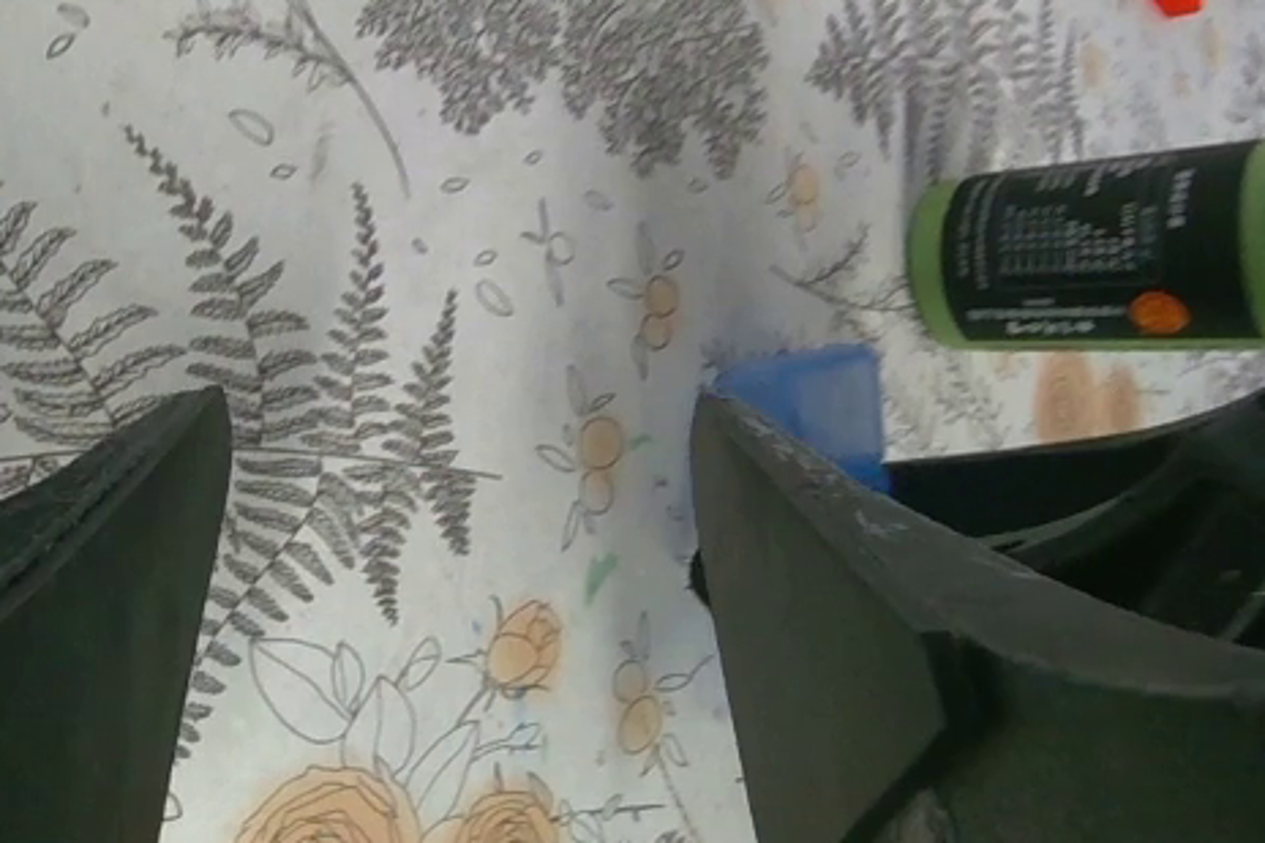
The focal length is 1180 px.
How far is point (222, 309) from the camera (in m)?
0.193
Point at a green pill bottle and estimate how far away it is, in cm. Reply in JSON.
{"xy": [1233, 246], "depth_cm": 26.2}
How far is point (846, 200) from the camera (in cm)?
30.7
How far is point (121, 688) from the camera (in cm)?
10.4
